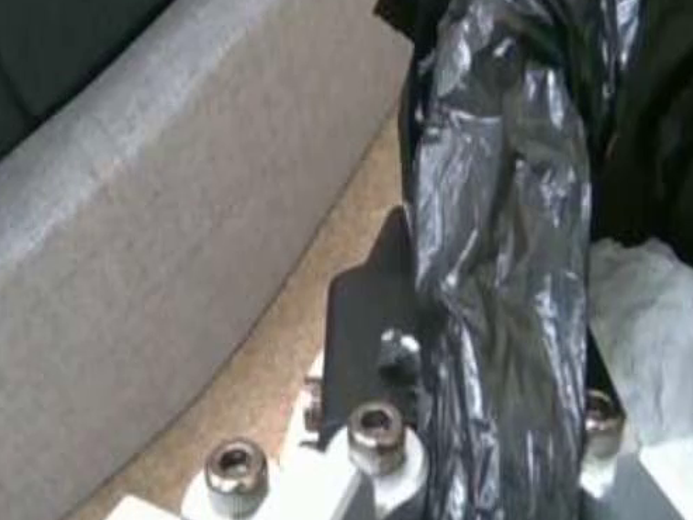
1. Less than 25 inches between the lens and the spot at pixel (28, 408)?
Yes
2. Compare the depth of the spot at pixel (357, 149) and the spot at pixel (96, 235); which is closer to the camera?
The spot at pixel (96, 235)
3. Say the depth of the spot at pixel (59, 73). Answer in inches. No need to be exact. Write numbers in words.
Fourteen inches
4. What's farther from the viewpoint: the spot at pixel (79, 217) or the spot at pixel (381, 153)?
The spot at pixel (381, 153)
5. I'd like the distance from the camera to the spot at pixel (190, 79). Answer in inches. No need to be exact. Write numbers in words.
Fifteen inches
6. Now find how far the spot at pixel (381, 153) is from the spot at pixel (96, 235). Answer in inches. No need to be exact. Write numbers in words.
Eleven inches
